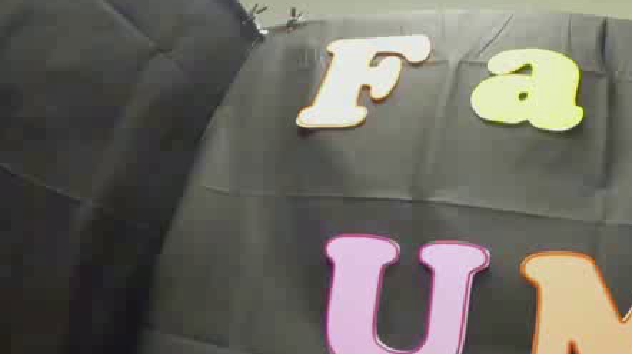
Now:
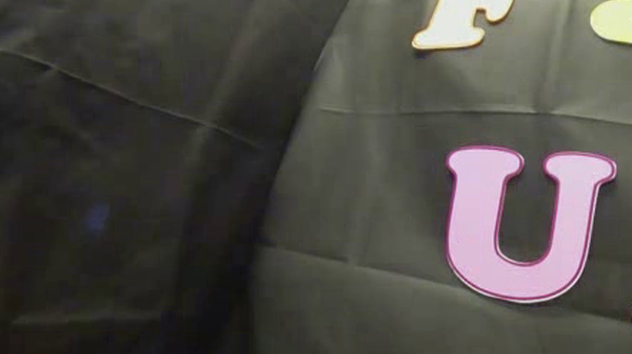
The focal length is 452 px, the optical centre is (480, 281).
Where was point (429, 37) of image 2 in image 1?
[314, 115]
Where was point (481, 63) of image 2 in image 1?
[362, 145]
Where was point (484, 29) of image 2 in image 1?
[367, 107]
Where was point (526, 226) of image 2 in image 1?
[403, 314]
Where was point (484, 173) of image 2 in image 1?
[361, 262]
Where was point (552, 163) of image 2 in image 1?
[427, 252]
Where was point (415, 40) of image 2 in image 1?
[300, 118]
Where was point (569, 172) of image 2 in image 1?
[444, 261]
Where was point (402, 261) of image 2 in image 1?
[284, 348]
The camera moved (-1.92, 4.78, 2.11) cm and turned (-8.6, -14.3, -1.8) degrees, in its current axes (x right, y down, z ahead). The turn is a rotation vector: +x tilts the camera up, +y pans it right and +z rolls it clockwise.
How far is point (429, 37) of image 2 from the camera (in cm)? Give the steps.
Same point in image 1: (314, 115)
Lens distortion: too large to triangulate
Depth ≈ 89.4 cm
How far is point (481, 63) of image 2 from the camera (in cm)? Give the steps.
Same point in image 1: (362, 145)
Lens distortion: too large to triangulate
Depth ≈ 82.1 cm
